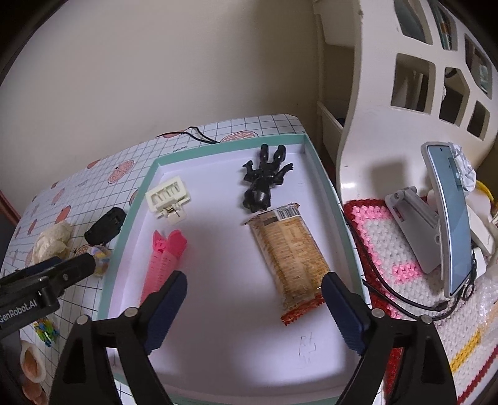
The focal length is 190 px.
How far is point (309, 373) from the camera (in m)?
0.107
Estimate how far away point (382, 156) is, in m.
0.196
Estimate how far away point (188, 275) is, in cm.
17.1
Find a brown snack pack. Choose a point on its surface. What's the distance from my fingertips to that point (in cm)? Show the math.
Where the fingertips would meet: at (253, 272), depth ~ 12.9 cm
Brown snack pack: at (298, 266), depth ~ 13.9 cm
Ahead = object depth - fingertip depth = 13.9 - 12.9 = 1.0 cm
Right of the fingertips ~ 3.4 cm
Down from the fingertips ~ -0.1 cm
Total distance = sqrt(ahead**2 + right**2 + down**2) = sqrt(1.0**2 + 3.4**2 + (-0.1)**2) = 3.5 cm
